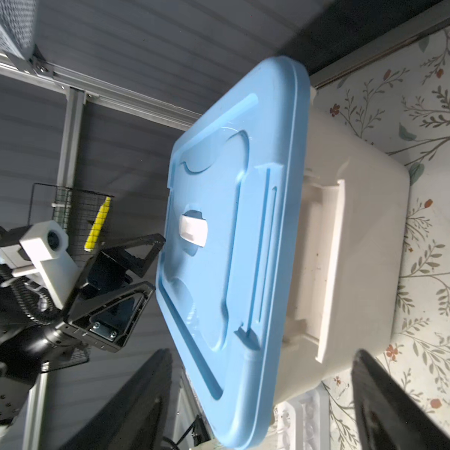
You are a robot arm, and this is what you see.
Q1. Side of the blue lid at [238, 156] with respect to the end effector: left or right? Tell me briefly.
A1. left

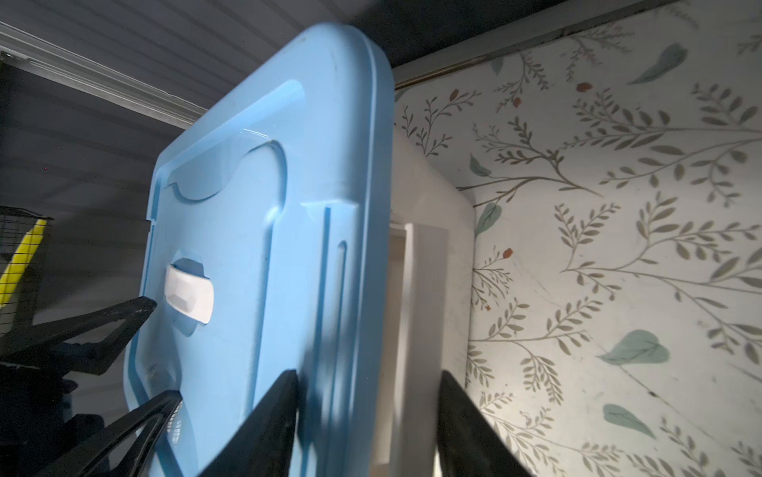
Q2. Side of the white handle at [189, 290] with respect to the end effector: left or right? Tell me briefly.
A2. left

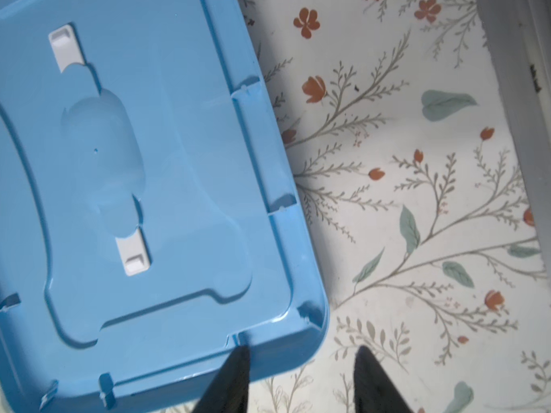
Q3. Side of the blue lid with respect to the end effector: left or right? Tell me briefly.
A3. left

